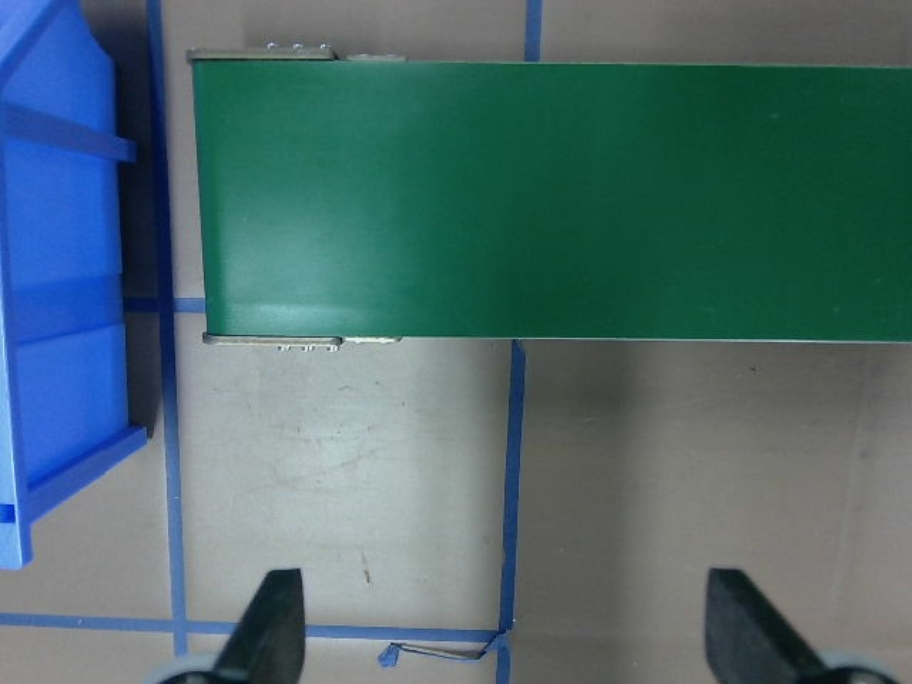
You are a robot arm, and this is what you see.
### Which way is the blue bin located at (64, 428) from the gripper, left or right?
left

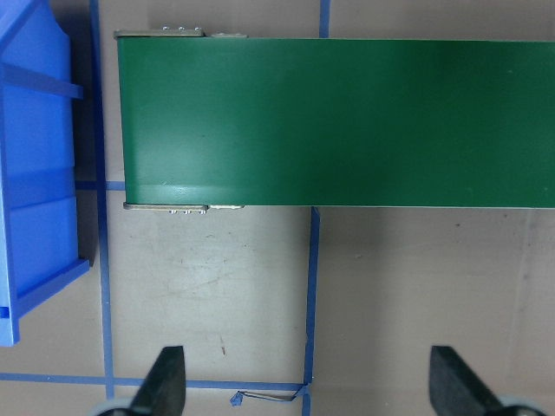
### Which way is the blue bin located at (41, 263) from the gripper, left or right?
left

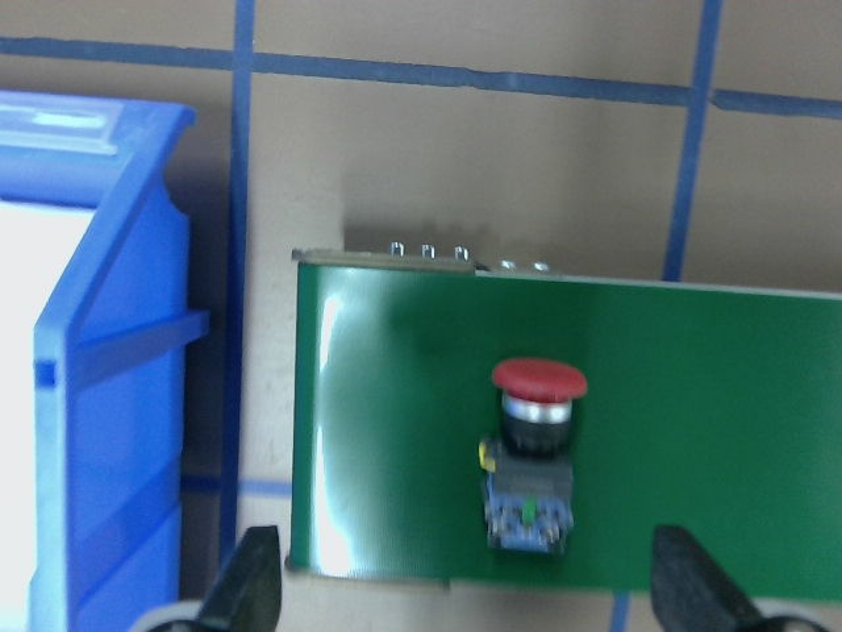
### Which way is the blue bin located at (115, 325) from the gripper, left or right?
left

